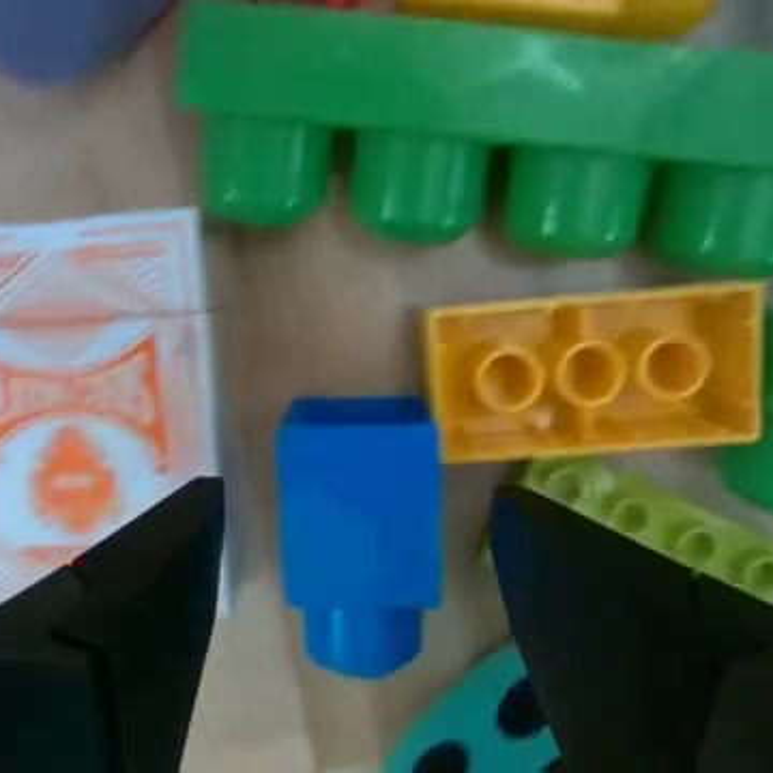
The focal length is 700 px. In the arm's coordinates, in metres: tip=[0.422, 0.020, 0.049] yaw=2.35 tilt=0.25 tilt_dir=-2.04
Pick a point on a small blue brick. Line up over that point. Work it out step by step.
Small blue brick: pixel (361, 529)
Where the gripper would land: (358, 468)
Error right in the image ≈ 0.001 m
Error up in the image ≈ -0.012 m
Image right, in the arm's axes = (cos(yaw), sin(yaw)) = (cos(2.35), sin(2.35)) = (-0.703, 0.711)
Image up, in the arm's axes = (-sin(yaw), cos(yaw)) = (-0.711, -0.703)
Move = error right × image right + error up × image up = 0.001 × (-0.703, 0.711) + (-0.012) × (-0.711, -0.703) = (0.008, 0.009) m
Goal = tip + move = (0.422, 0.020) + (0.008, 0.009) = (0.430, 0.029) m
Distance to move = √(0.008² + 0.009²) = 0.012 m
Lined up before moving (within 0.02 m)? 0.012 < 0.02, so yes
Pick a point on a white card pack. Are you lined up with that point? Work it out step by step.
White card pack: pixel (67, 419)
Where the gripper would land: (358, 468)
Error right in the image ≈ -0.064 m
Error up in the image ≈ 0.007 m
Image right, in the arm's axes = (cos(yaw), sin(yaw)) = (cos(2.35), sin(2.35)) = (-0.703, 0.711)
Image up, in the arm's axes = (-sin(yaw), cos(yaw)) = (-0.711, -0.703)
Move = error right × image right + error up × image up = -0.064 × (-0.703, 0.711) + 0.007 × (-0.711, -0.703) = (0.040, -0.050) m
Goal = tip + move = (0.422, 0.020) + (0.040, -0.050) = (0.462, -0.030) m
Distance to move = √(0.040² + (-0.050)²) = 0.064 m
Lined up (within 0.02 m)? 0.064 ≥ 0.02, so no
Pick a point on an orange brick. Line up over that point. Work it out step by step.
Orange brick: pixel (593, 372)
Where the gripper would land: (358, 468)
Error right in the image ≈ 0.047 m
Error up in the image ≈ 0.018 m
Image right, in the arm's axes = (cos(yaw), sin(yaw)) = (cos(2.35), sin(2.35)) = (-0.703, 0.711)
Image up, in the arm's axes = (-sin(yaw), cos(yaw)) = (-0.711, -0.703)
Move = error right × image right + error up × image up = 0.047 × (-0.703, 0.711) + 0.018 × (-0.711, -0.703) = (-0.046, 0.021) m
Goal = tip + move = (0.422, 0.020) + (-0.046, 0.021) = (0.376, 0.041) m
Distance to move = √((-0.046)² + 0.021²) = 0.051 m
Lined up before moving (within 0.02 m)? 0.051 ≥ 0.02, so no
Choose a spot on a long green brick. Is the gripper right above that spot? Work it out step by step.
Long green brick: pixel (540, 129)
Where the gripper would land: (358, 468)
Error right in the image ≈ 0.031 m
Error up in the image ≈ 0.063 m
Image right, in the arm's axes = (cos(yaw), sin(yaw)) = (cos(2.35), sin(2.35)) = (-0.703, 0.711)
Image up, in the arm's axes = (-sin(yaw), cos(yaw)) = (-0.711, -0.703)
Move = error right × image right + error up × image up = 0.031 × (-0.703, 0.711) + 0.063 × (-0.711, -0.703) = (-0.067, -0.022) m
Goal = tip + move = (0.422, 0.020) + (-0.067, -0.022) = (0.355, -0.002) m
Distance to move = √((-0.067)² + (-0.022)²) = 0.071 m
Lined up (within 0.02 m)? 0.071 ≥ 0.02, so no
